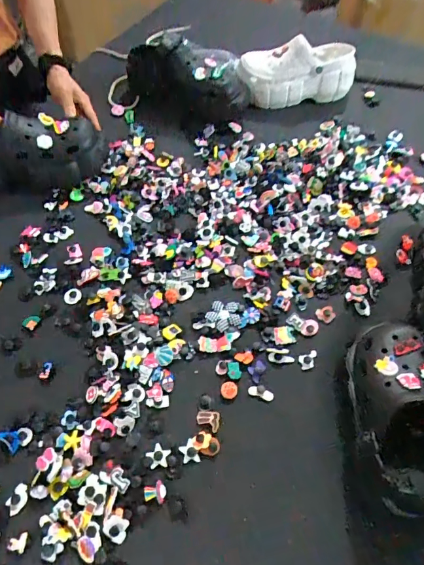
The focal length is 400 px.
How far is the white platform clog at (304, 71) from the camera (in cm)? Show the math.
Edge pixels: (238, 74), (356, 60)
Actual size ≈ 25.2 cm
Size in pixels = √((356 − 238)² + (74 − 60)²) = 119 px
Distance from the camera = focal length × actual size / size in pixels = 400 × 25.2 / 119 = 84.7 cm
